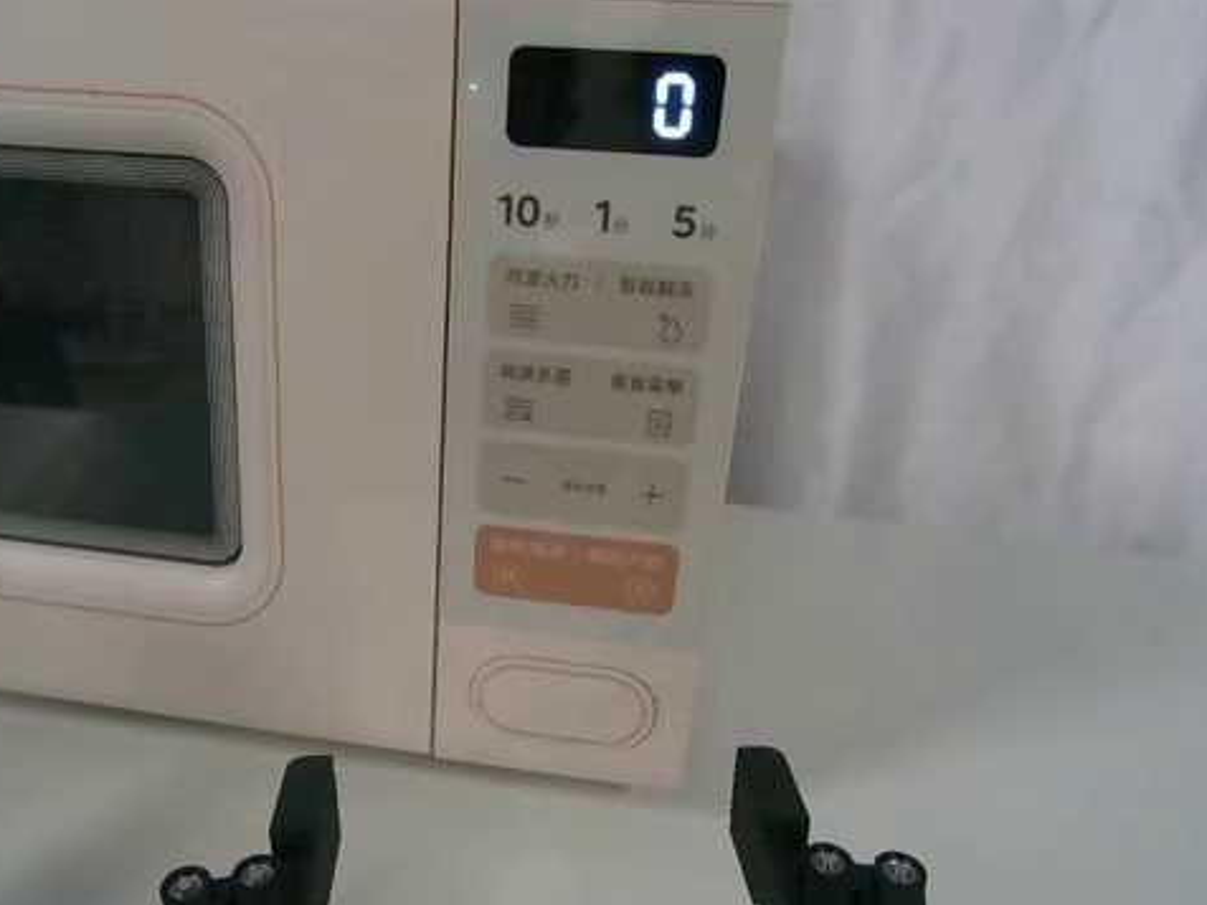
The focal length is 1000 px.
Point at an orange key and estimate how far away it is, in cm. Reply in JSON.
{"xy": [579, 571], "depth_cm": 28.6}
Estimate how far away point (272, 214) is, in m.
0.268
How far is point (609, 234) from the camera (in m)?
0.252
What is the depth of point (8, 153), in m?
0.274
